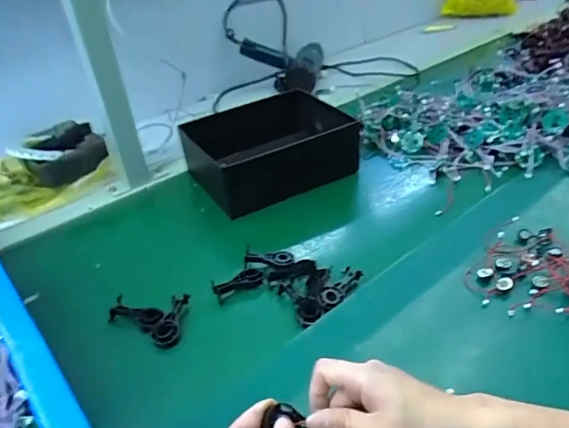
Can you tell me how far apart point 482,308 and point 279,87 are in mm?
724

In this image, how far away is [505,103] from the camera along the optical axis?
76.0cm

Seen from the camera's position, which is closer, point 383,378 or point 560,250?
point 383,378

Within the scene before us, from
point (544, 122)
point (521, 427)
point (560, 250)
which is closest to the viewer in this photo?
point (521, 427)

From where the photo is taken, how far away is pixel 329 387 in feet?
1.191

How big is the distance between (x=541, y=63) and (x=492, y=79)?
14.1cm

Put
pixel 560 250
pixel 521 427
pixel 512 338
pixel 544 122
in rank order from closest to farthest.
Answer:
1. pixel 521 427
2. pixel 512 338
3. pixel 560 250
4. pixel 544 122

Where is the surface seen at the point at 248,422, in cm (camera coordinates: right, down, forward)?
(-2.7, 15.4, 34.8)

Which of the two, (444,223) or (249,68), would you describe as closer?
(444,223)

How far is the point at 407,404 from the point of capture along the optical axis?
0.328m

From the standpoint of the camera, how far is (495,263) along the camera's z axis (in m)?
0.526

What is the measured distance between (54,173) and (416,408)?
654 mm

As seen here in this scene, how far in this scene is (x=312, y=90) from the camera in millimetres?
1044

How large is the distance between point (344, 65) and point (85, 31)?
70.0 centimetres

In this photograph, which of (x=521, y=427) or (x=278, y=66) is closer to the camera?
(x=521, y=427)

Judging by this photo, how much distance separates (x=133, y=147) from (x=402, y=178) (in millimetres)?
416

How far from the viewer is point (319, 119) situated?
0.817m

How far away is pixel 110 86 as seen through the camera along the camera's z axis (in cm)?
66.8

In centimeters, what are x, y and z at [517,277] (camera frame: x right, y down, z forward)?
(25.1, 6.9, 51.0)

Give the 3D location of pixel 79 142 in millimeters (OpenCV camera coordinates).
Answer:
(-339, -118, 781)

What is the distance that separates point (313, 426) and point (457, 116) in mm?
598

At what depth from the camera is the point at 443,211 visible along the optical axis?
640 millimetres

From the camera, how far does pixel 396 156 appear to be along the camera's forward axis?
2.543ft
